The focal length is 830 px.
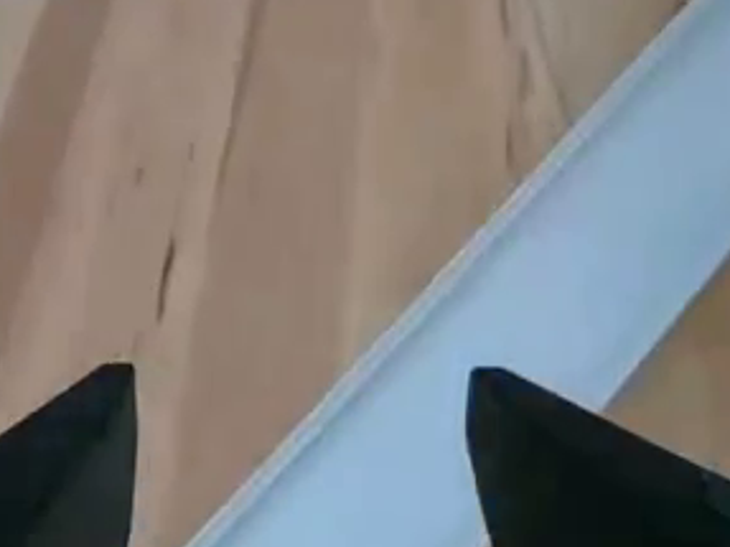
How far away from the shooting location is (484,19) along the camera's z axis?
29.3 cm

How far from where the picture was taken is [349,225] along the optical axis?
0.257m

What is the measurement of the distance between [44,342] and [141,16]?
145 mm

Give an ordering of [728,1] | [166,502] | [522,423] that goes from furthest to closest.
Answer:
[728,1]
[166,502]
[522,423]

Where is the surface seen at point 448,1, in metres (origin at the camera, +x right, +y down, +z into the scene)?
(0.029, -0.097, 0.300)

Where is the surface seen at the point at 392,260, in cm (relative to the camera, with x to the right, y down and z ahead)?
(0.7, -0.4, 24.9)

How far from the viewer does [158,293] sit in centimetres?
25.3

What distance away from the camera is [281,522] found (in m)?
0.211

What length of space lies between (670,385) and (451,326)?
0.056 metres

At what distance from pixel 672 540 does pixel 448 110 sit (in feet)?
0.715

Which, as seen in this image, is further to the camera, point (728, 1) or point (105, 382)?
point (728, 1)

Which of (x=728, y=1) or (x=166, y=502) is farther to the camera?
(x=728, y=1)

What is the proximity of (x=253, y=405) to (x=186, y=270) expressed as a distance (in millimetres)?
52

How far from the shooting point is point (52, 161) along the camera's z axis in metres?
0.288

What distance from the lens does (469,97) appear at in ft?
0.907

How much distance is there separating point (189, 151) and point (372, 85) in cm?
6.7

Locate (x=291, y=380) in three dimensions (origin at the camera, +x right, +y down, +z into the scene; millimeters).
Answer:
(-22, 30, 233)

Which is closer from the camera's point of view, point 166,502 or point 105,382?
point 105,382

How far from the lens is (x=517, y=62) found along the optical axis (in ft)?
0.925

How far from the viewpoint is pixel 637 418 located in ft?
0.713

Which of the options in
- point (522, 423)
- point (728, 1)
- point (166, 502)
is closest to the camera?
point (522, 423)

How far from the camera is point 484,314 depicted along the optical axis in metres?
0.232

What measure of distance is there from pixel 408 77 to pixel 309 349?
105mm
